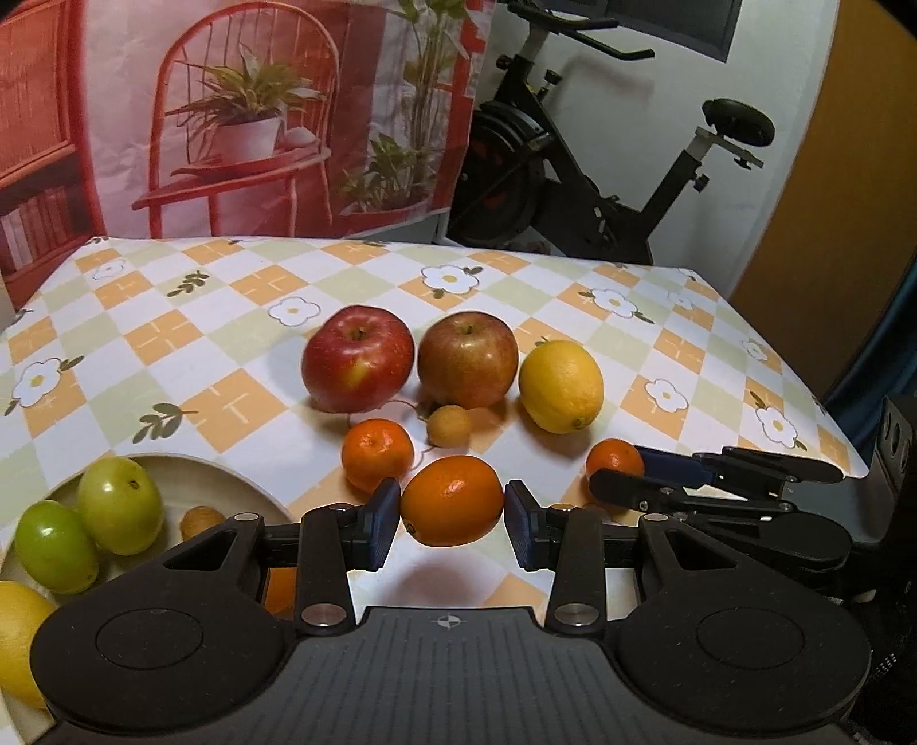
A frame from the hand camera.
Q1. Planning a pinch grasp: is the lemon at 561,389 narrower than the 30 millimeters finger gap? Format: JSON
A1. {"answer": false}

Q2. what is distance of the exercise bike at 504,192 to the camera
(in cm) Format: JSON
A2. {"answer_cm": 126.9}

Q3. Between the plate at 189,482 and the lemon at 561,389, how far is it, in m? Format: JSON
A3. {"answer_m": 0.216}

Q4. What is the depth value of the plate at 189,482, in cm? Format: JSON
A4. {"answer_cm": 18.7}

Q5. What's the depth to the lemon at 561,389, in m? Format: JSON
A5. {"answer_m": 0.252}

